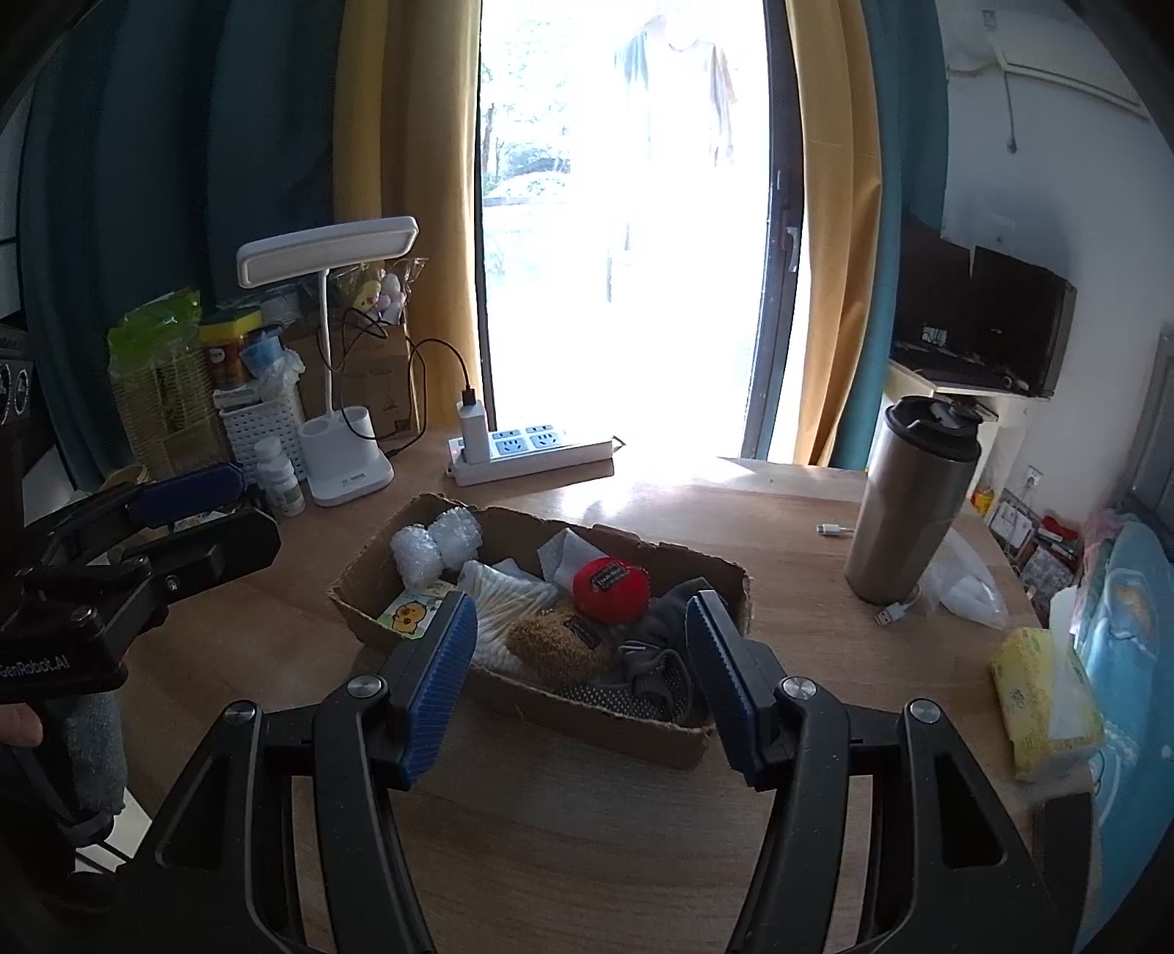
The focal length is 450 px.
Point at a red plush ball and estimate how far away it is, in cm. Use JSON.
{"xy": [611, 582], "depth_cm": 27.9}
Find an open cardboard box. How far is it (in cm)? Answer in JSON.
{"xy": [588, 716], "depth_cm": 20.9}
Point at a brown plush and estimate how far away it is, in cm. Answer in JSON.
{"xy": [562, 643], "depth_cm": 25.2}
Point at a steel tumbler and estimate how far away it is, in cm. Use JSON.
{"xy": [918, 500], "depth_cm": 26.2}
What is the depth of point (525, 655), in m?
0.249
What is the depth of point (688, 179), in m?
1.024
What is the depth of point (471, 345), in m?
0.647
